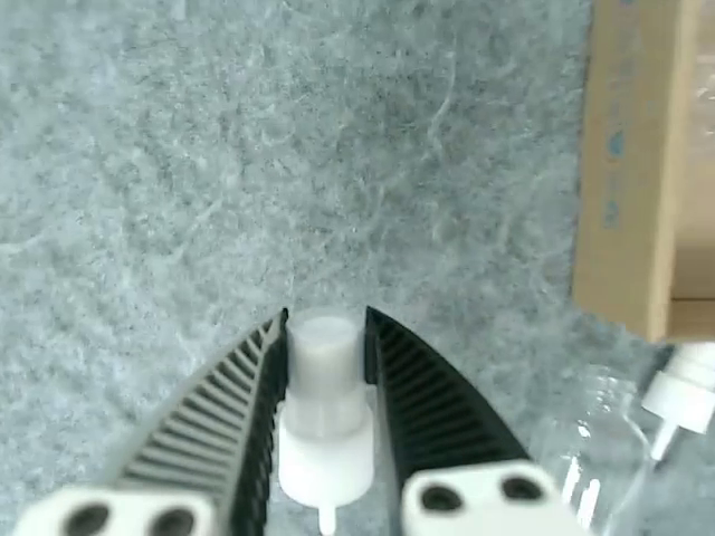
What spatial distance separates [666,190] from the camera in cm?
13.5

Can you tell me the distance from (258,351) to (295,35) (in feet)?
0.371

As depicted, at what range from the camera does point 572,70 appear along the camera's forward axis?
0.569 feet

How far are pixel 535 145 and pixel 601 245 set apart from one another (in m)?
0.041

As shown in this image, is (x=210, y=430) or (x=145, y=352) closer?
(x=210, y=430)

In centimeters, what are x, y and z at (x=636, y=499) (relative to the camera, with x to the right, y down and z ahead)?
(11.6, 9.4, 20.9)

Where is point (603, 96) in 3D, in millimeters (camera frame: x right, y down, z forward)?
(81, -57, 165)

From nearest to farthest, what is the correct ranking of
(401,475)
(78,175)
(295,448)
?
(401,475), (295,448), (78,175)

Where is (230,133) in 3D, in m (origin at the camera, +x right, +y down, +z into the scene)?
(-0.044, -0.048, 0.177)

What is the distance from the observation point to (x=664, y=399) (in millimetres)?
195

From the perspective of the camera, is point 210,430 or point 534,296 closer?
point 210,430

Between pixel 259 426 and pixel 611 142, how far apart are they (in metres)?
0.138

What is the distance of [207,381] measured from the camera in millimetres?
104

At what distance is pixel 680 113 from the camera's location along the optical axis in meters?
0.131

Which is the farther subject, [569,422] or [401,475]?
[569,422]

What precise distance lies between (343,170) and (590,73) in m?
0.091

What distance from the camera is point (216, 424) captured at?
0.093 metres

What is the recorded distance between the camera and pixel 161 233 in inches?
7.25

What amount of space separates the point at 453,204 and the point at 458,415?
0.104 metres

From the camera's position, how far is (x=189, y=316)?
19.0cm

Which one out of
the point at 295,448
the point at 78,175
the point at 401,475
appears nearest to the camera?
the point at 401,475

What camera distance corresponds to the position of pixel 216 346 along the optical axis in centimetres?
19.2

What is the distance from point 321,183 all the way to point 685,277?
0.142 metres
